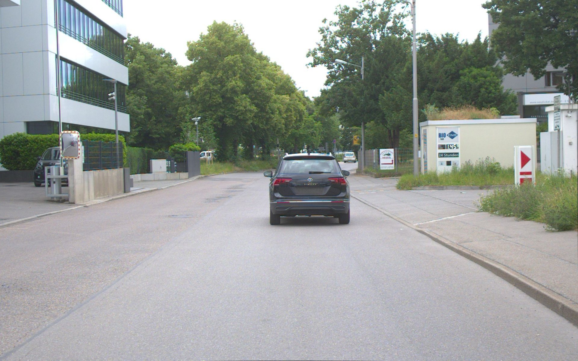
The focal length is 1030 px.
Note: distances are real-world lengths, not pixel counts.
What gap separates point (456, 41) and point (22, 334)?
58.5 m

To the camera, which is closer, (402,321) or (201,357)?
(201,357)

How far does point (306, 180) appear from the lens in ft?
72.3

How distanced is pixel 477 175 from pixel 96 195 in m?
15.0

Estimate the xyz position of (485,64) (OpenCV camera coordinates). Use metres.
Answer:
(12.26, -6.90, 63.70)

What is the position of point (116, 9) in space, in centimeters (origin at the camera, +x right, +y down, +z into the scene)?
(-1168, -1138, 7054)

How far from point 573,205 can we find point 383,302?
7.37m

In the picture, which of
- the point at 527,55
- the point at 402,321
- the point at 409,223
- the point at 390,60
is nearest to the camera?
the point at 402,321

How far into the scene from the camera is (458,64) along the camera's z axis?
64.0 meters

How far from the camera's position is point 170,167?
71227 mm

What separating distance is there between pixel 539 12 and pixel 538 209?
104 ft

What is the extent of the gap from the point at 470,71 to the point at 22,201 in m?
36.8

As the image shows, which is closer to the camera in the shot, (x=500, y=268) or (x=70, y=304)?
(x=70, y=304)

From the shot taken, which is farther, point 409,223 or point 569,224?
point 409,223

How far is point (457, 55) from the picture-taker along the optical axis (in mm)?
64914

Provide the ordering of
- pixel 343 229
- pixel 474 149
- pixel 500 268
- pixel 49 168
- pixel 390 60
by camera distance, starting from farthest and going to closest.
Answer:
pixel 390 60 > pixel 474 149 > pixel 49 168 > pixel 343 229 > pixel 500 268

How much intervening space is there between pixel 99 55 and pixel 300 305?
55.5 metres

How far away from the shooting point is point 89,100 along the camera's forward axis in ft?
199

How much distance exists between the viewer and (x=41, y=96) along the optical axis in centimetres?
5343

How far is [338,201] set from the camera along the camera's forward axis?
22.0m

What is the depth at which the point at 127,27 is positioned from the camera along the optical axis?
75.4 m

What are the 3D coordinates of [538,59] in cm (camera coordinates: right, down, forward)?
(1214, -565, 4975)

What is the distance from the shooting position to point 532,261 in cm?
1326
